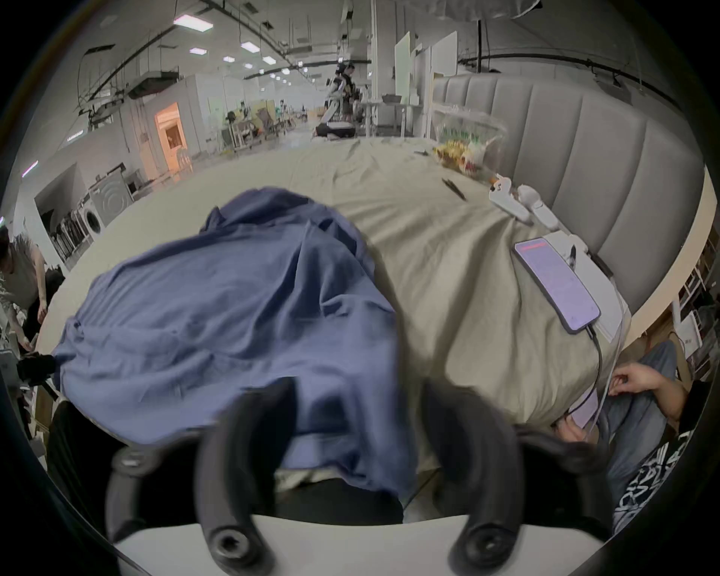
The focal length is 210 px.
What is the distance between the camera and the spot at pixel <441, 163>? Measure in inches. 21 in
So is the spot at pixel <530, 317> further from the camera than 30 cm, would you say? No
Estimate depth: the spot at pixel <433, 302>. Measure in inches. 8 in
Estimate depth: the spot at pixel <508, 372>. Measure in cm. 15 cm
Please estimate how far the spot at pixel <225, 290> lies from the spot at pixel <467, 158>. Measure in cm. 59 cm
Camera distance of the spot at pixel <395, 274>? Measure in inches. 9 in
